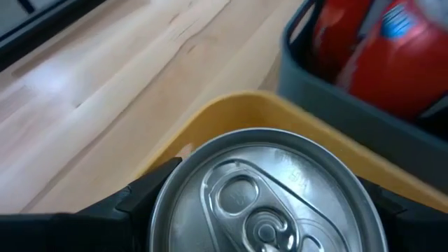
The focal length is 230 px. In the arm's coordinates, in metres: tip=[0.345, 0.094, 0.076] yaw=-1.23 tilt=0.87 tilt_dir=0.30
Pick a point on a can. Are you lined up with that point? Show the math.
Can: pixel (262, 193)
Where the gripper would land if lowered straight down: (246, 167)
Gap right in the picture ≈ -0.002 m
Gap up in the picture ≈ -0.023 m
Picture right, in the arm's axes = (cos(yaw), sin(yaw)) = (cos(-1.23), sin(-1.23)) = (0.334, -0.942)
Picture up, in the arm's axes = (-sin(yaw), cos(yaw)) = (0.942, 0.334)
Move = gap right × picture right + gap up × picture up = -0.002 × (0.334, -0.942) + (-0.023) × (0.942, 0.334) = (-0.022, -0.006) m
Target = tip + move = (0.345, 0.094) + (-0.022, -0.006) = (0.323, 0.088) m
Length of the move = √((-0.022)² + (-0.006)²) = 0.023 m
Lined up (within 0.02 m)? 0.023 ≥ 0.02, so no
